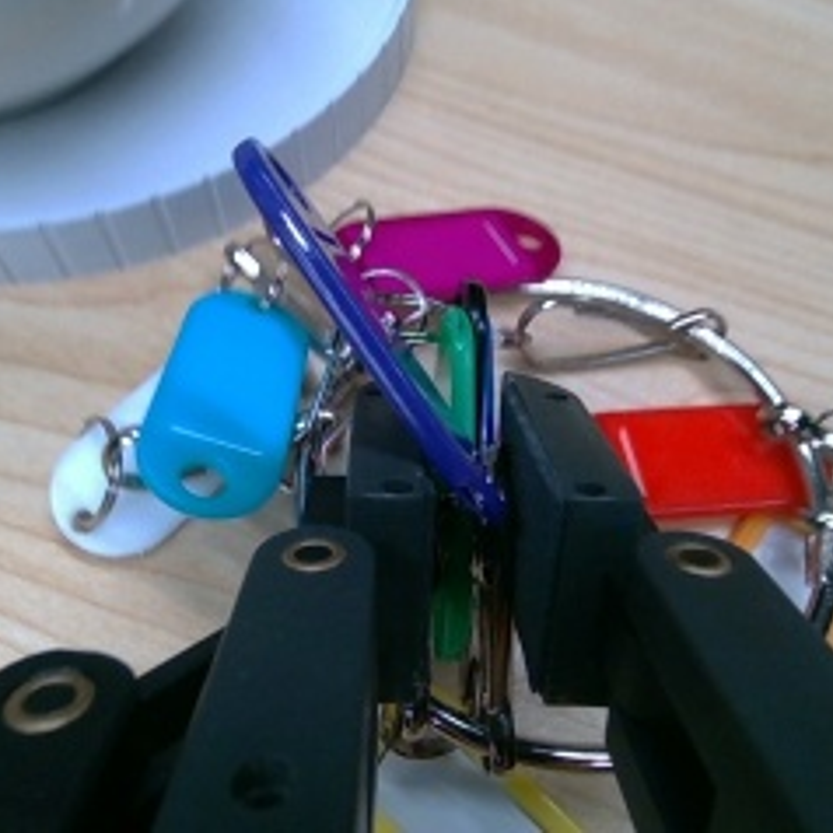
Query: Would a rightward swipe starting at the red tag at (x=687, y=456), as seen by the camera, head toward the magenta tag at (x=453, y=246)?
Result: no
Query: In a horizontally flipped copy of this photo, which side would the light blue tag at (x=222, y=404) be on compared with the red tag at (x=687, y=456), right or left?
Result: right
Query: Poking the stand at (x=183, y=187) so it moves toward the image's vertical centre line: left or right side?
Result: left
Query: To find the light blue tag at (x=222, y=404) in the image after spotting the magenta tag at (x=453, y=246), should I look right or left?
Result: left
